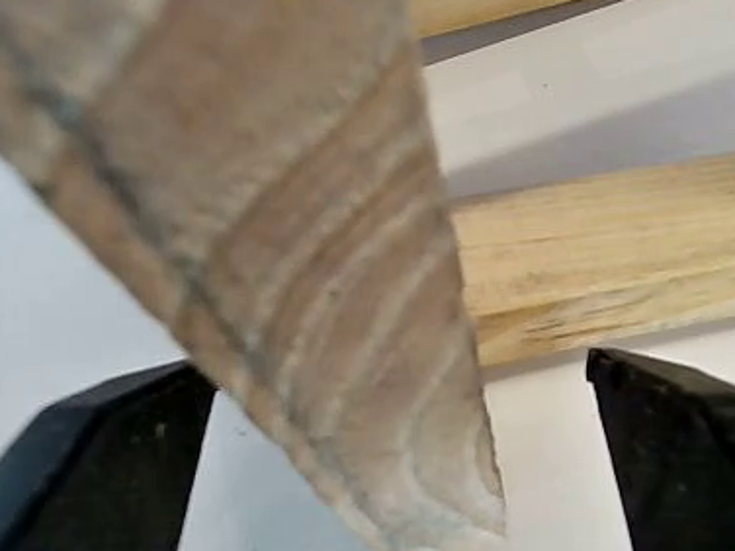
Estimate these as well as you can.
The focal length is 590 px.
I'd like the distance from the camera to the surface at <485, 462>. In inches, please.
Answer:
3.8 in
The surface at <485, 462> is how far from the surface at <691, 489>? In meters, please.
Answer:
0.036 m
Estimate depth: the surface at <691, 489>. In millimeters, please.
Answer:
66 mm
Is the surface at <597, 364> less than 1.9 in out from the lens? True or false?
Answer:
false
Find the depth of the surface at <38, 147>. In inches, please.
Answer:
2.0 in
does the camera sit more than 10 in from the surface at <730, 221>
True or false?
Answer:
false
